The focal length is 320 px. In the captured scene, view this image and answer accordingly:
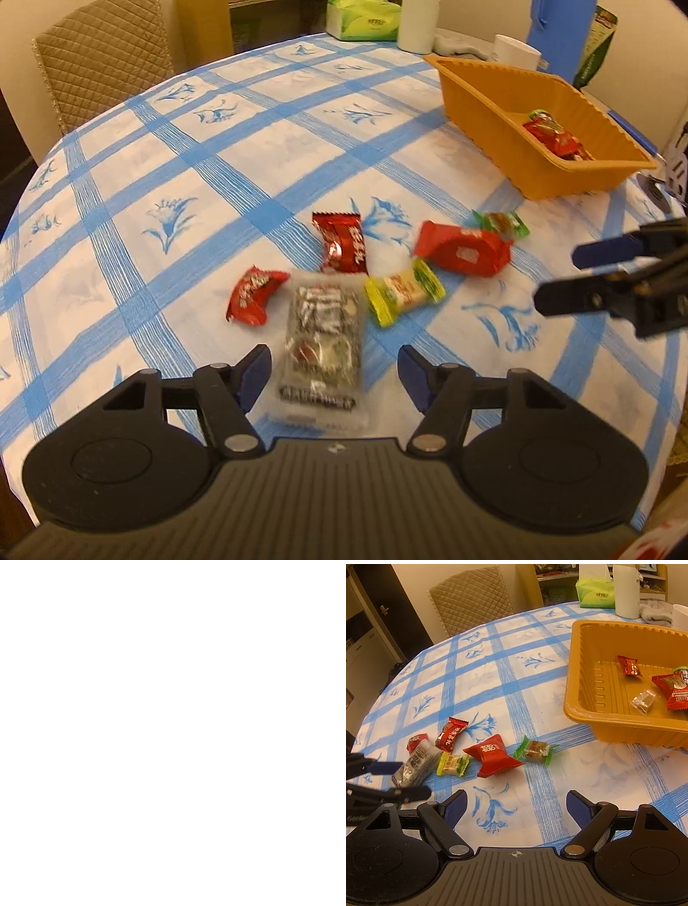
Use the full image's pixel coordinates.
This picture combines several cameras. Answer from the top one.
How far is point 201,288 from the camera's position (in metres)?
0.194

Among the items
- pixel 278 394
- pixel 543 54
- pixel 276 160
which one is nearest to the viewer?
pixel 278 394

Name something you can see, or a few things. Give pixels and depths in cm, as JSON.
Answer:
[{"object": "red candy", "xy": [345, 249], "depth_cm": 19.6}]

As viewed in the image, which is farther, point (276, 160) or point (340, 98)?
point (340, 98)

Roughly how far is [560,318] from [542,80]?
373 millimetres

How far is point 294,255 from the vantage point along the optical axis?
21.1 centimetres

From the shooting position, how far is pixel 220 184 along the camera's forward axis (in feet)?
0.818

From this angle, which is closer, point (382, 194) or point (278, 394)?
point (278, 394)

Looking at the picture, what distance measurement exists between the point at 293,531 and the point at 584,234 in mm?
328

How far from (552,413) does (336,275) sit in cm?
14.2

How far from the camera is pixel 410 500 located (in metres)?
0.044

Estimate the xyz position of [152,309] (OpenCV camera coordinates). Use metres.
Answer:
(-0.119, 0.024, 0.184)

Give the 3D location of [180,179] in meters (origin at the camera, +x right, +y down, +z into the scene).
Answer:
(-0.137, -0.083, 0.253)

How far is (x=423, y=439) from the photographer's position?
0.199 feet

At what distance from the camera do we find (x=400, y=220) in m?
0.233

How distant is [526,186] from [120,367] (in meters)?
0.346

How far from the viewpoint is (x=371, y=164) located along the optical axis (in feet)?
0.883

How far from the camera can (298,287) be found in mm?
176
